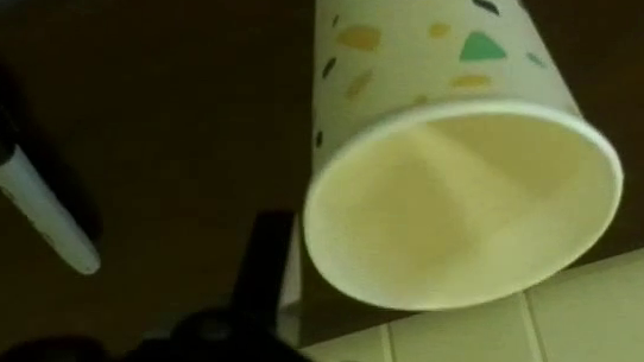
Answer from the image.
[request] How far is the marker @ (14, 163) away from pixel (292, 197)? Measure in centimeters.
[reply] 11.7 centimeters
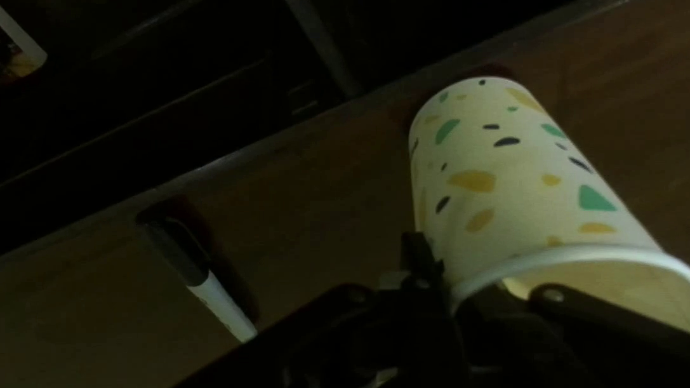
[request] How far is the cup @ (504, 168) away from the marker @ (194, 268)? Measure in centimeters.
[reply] 17.2 centimeters
